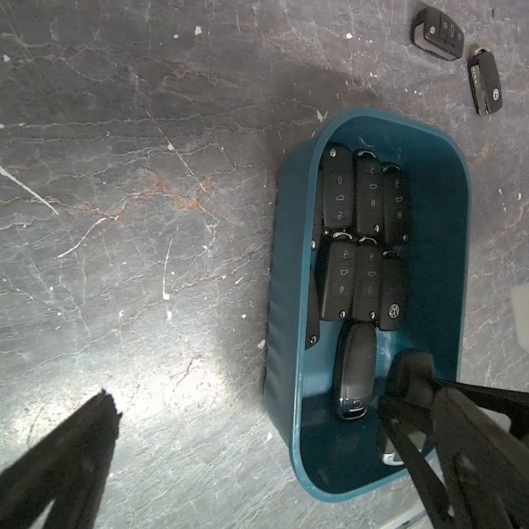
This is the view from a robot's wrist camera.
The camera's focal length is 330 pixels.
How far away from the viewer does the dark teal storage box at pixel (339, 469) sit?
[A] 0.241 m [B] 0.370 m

[A]

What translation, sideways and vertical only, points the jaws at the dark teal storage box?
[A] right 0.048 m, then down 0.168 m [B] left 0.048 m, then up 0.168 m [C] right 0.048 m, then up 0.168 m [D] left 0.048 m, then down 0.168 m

[A]

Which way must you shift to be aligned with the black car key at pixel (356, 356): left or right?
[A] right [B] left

[A]

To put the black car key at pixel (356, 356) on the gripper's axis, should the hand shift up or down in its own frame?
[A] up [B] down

[B]

